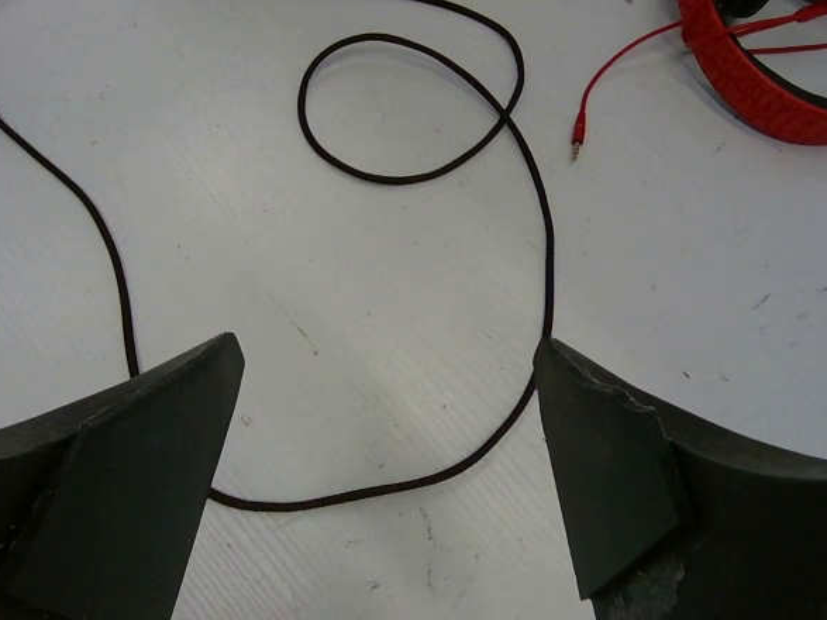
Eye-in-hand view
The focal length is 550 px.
I need to center on the black earpad at (743, 0). Shift left or right?
Right.
State the distance between the gripper fingertips and the headphones. I need it in mm.
323 millimeters.
The black earpad at (743, 0): still ahead of the fingertips after they advance 100 millimeters in the direction they face? (yes/no)
Yes.
